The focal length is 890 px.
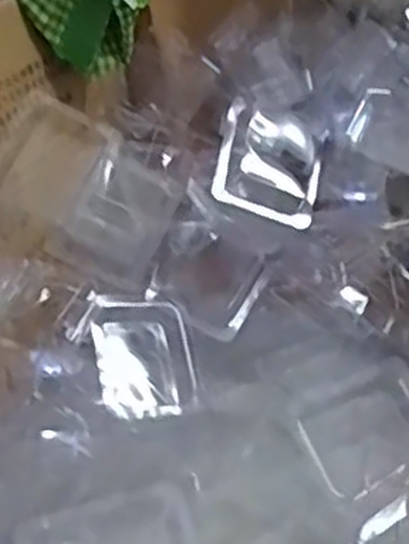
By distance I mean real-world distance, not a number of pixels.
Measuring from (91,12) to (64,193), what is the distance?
14.5 centimetres

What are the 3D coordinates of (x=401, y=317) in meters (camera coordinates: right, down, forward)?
(0.152, 0.035, 0.682)

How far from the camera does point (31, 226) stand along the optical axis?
2.311 ft

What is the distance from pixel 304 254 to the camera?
67.6 centimetres

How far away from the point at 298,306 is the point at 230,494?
19.3 centimetres

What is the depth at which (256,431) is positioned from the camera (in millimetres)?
594

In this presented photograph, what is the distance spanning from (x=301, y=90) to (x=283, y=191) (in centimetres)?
12.1

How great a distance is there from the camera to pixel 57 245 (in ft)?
2.098

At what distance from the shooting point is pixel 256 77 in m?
0.712

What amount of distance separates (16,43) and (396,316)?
35.4 cm

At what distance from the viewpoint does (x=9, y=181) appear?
2.221 ft

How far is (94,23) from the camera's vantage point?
70.3cm

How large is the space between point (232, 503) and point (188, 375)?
131 mm

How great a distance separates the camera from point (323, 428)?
1.850 ft

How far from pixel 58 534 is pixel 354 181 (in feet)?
1.108

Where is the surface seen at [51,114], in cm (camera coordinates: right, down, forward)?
(-12.3, -12.6, 72.0)

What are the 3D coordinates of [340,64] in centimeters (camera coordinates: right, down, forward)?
(10.9, -16.7, 72.2)

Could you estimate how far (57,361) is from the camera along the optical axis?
58.9 centimetres
